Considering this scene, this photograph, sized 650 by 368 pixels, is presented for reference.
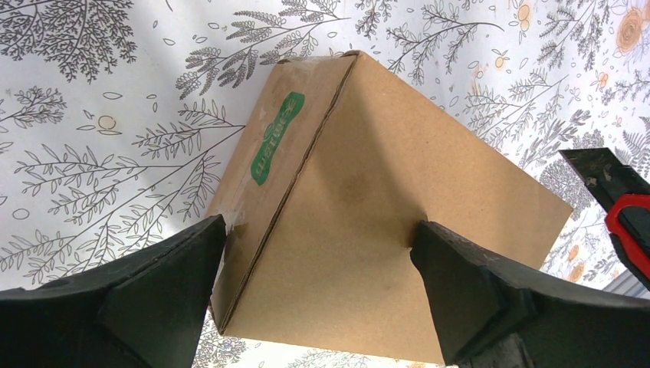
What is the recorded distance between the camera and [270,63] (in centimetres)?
19.5

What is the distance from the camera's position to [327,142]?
11.6cm

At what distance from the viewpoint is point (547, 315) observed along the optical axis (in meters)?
0.064

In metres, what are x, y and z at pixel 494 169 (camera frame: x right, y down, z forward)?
(0.081, -0.009, 0.159)

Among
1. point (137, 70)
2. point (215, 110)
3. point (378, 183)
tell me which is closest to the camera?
point (378, 183)

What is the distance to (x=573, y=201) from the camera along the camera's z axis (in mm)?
372

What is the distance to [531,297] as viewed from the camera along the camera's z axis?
7.0 centimetres

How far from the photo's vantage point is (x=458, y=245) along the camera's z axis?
0.360 feet

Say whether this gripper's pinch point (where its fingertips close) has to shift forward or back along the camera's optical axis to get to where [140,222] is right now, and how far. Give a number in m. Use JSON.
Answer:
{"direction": "forward", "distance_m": 0.041}

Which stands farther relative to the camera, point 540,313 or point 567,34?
point 567,34

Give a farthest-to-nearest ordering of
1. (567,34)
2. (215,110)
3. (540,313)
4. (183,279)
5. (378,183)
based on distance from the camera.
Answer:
1. (567,34)
2. (215,110)
3. (378,183)
4. (183,279)
5. (540,313)

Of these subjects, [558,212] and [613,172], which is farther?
[558,212]

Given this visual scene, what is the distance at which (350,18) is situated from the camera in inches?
8.15

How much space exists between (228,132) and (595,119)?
376mm

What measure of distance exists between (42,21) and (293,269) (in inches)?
6.29

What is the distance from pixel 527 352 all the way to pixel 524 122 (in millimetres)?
286

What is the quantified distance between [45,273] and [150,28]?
14.2cm

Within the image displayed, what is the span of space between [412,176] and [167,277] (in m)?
0.097

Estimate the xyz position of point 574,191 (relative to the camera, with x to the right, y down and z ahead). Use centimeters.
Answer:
(27.9, 0.4, 36.7)

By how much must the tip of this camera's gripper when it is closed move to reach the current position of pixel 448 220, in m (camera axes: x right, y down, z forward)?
(0.059, -0.003, 0.004)

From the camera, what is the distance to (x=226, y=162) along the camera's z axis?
0.201m

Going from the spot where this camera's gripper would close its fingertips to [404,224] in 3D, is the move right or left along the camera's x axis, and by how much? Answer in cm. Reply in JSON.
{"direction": "right", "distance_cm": 3.6}

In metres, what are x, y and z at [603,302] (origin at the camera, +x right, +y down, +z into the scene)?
(0.050, 0.021, 0.059)

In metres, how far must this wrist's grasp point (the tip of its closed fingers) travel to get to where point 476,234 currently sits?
0.079

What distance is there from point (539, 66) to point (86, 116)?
0.340 meters

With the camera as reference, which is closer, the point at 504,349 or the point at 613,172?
the point at 504,349

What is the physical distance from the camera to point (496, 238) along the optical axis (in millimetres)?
174
